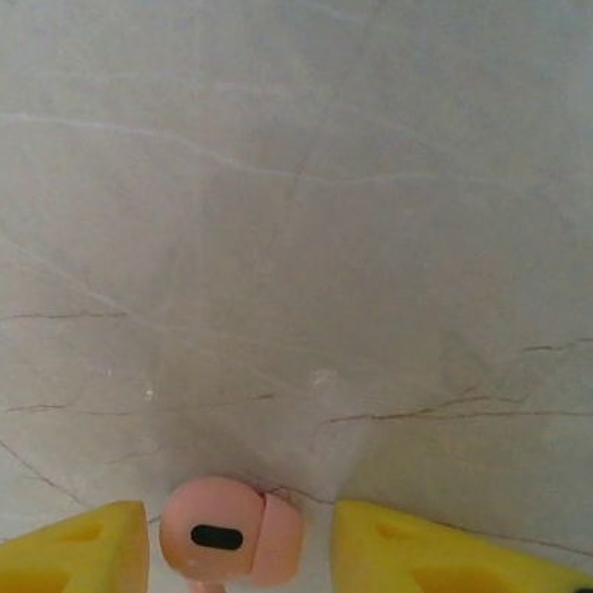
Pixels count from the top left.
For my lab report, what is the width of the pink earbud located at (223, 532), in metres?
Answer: The pink earbud located at (223, 532): about 0.02 metres.
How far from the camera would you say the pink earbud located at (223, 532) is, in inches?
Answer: I'd estimate 3 inches.
